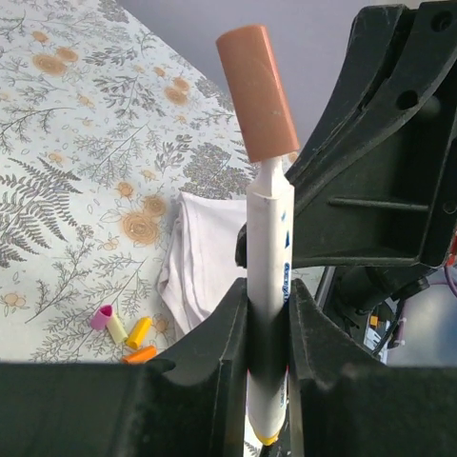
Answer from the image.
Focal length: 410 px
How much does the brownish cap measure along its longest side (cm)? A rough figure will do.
3cm

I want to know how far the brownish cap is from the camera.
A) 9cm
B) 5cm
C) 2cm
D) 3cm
A

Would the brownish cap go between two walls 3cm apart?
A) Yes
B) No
A

